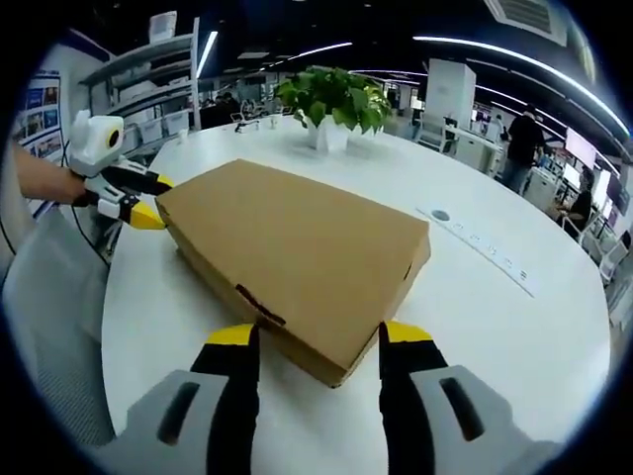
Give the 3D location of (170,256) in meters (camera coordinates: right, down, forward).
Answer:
(-0.225, 0.035, 0.261)

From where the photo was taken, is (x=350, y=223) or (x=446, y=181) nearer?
(x=350, y=223)

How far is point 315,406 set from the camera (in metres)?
0.130

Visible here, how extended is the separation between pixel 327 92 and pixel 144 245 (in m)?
0.590

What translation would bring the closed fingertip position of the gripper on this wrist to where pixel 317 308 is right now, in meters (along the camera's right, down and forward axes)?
(-0.011, -0.016, -0.021)

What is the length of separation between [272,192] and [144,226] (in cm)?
16.1

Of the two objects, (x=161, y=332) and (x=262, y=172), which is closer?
(x=161, y=332)

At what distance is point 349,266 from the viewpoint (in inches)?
5.10

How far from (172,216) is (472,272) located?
15.63 inches

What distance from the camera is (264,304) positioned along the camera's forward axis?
10.8cm

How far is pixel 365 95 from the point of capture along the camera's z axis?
48.4cm

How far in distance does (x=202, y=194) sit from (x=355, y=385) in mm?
252

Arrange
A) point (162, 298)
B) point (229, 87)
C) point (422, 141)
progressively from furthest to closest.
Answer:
point (229, 87) → point (422, 141) → point (162, 298)

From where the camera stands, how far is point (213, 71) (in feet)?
14.439

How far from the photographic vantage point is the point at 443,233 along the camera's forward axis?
0.320 metres

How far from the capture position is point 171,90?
1.375 metres

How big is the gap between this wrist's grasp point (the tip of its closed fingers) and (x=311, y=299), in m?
0.030

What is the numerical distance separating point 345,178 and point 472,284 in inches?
14.09

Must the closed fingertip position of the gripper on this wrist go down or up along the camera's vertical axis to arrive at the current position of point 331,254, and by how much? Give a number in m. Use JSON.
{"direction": "up", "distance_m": 0.042}

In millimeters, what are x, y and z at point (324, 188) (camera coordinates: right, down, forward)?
(8, -47, 212)

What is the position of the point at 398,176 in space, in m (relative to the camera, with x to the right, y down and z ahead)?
(0.215, -0.153, 0.512)

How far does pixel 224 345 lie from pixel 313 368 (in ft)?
0.189

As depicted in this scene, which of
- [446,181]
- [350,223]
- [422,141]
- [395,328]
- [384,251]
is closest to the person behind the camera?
[395,328]

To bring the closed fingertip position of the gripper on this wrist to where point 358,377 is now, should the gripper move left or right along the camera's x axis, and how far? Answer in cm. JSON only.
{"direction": "right", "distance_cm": 2.5}

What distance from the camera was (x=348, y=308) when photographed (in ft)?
0.347

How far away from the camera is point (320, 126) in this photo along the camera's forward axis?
23.69 inches

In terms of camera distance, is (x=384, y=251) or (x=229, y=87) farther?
(x=229, y=87)
